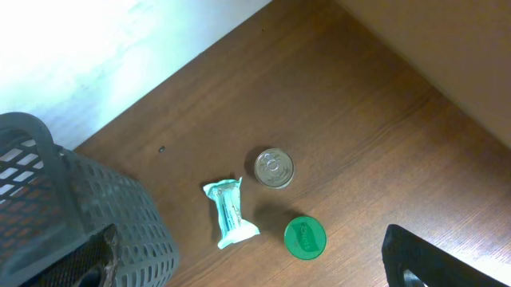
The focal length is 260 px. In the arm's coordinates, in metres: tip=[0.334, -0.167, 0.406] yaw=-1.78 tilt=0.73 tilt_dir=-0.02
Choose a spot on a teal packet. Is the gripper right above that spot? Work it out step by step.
Teal packet: at (238, 229)
Spot straight below the gripper: (289, 223)
Error right in the picture ≈ -0.091 m
Error up in the picture ≈ -0.013 m
Picture right, in the arm's axes = (cos(yaw), sin(yaw)) = (cos(-1.78), sin(-1.78)) = (-0.208, -0.978)
Picture up, in the arm's axes = (-sin(yaw), cos(yaw)) = (0.978, -0.208)
Move = error right · picture right + error up · picture up = -0.091 · (-0.208, -0.978) + (-0.013) · (0.978, -0.208) = (0.006, 0.092) m
New position = tip + move = (0.334, -0.167) + (0.006, 0.092) = (0.340, -0.075) m
Length of the move = √(0.006² + 0.092²) = 0.092 m
Lined up (within 0.02 m)? 0.092 ≥ 0.02, so no
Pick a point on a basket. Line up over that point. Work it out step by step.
Basket: at (66, 196)
Spot straight below the gripper: (289, 223)
Error right in the picture ≈ -0.230 m
Error up in the picture ≈ 0.027 m
Picture right, in the arm's axes = (cos(yaw), sin(yaw)) = (cos(-1.78), sin(-1.78)) = (-0.208, -0.978)
Picture up, in the arm's axes = (-sin(yaw), cos(yaw)) = (0.978, -0.208)
Move = error right · picture right + error up · picture up = -0.230 · (-0.208, -0.978) + 0.027 · (0.978, -0.208) = (0.074, 0.219) m
New position = tip + move = (0.334, -0.167) + (0.074, 0.219) = (0.408, 0.052) m
Length of the move = √(0.074² + 0.219²) = 0.231 m
Lined up already (within 0.02 m)? 0.231 ≥ 0.02, so no
